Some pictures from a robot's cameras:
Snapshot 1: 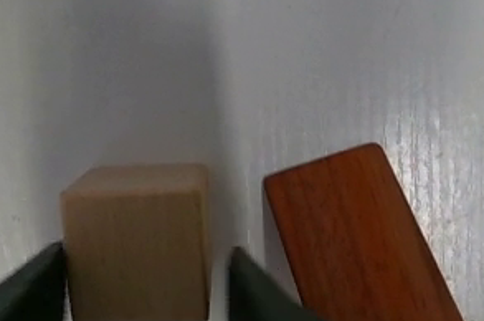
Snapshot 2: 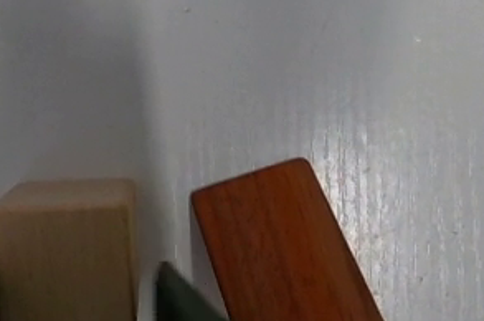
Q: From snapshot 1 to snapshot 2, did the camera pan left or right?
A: right
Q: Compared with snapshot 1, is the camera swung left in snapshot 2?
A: no
